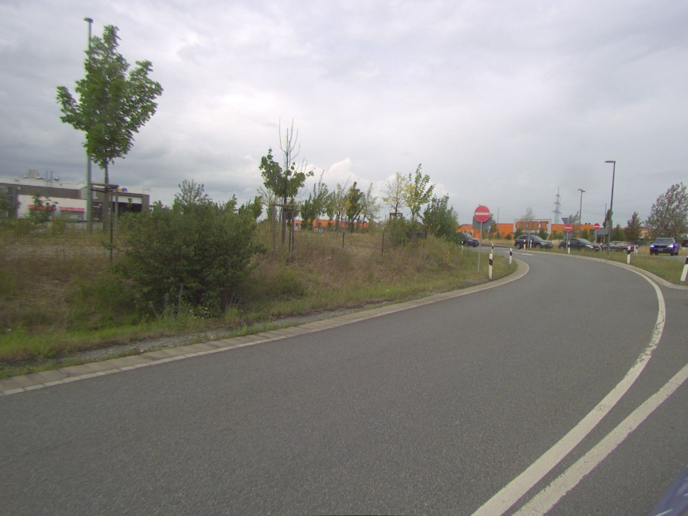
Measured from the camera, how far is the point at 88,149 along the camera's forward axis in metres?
13.4

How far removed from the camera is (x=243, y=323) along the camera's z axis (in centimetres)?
784

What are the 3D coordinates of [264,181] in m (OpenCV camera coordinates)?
(-2.96, -2.78, 16.12)

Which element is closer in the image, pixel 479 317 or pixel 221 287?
pixel 479 317

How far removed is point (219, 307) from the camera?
10.2 metres

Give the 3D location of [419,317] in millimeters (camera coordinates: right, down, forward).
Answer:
(1628, 1222, 9116)

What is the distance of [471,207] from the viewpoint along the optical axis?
20.0 metres

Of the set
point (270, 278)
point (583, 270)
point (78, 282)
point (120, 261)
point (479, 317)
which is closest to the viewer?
point (479, 317)

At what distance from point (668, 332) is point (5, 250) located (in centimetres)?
1462

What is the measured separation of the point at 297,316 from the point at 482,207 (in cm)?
1369

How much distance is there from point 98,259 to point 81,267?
0.49 m

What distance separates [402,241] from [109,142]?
43.4 feet

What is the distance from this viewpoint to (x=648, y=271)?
61.3ft

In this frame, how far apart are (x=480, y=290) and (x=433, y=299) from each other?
9.62 ft

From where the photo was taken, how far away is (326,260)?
16.5 meters

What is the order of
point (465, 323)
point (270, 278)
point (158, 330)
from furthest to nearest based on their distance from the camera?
point (270, 278)
point (465, 323)
point (158, 330)

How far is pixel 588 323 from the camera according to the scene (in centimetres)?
820

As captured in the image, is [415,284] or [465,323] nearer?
[465,323]

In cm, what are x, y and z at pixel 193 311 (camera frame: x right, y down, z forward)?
(-298, 103, 860)

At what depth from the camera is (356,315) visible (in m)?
9.51

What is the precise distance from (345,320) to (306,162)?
9304mm

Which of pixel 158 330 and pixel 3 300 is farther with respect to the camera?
pixel 3 300

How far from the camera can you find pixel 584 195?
4958 centimetres
